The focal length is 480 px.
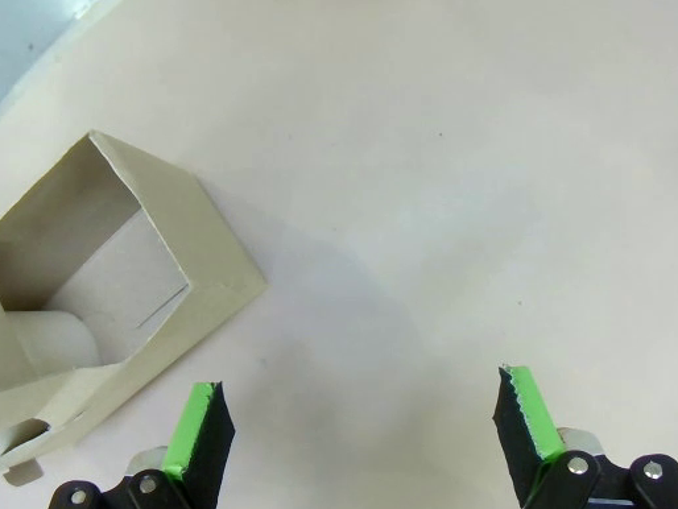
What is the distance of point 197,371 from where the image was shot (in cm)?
25.2

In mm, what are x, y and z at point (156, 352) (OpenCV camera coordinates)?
(-81, 43, 199)

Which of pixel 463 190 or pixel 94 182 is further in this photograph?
pixel 463 190

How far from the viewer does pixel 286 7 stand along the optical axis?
0.851 feet

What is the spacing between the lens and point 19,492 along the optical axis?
0.270 m

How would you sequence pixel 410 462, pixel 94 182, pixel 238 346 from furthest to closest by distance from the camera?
pixel 238 346 → pixel 410 462 → pixel 94 182

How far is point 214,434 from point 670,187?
248 mm

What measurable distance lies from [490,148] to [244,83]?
0.141 m

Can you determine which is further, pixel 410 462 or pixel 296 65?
pixel 296 65

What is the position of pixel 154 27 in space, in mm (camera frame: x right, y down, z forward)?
(-122, -149, 274)

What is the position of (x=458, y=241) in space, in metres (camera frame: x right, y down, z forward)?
(0.059, -0.006, 0.233)

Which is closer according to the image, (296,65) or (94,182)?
(94,182)

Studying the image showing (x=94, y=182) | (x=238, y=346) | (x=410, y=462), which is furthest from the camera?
(x=238, y=346)

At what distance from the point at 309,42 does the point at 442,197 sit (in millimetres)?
117

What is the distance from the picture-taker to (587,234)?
22.1cm

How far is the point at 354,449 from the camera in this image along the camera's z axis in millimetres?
234

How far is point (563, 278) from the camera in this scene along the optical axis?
0.222 metres

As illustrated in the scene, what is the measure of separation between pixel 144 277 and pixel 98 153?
92 mm

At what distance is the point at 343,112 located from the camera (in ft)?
0.814

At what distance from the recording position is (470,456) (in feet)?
0.731

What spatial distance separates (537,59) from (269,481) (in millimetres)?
273

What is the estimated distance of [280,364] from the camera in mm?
244

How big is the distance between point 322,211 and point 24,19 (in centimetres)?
190.9
